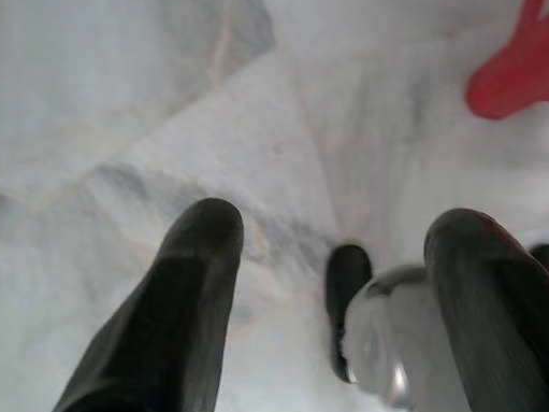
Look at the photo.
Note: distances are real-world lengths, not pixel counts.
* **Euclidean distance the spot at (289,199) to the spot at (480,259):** 57.2 cm
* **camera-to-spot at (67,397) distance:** 6.3 cm
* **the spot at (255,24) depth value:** 65.5 cm
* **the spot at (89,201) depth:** 67.7 cm
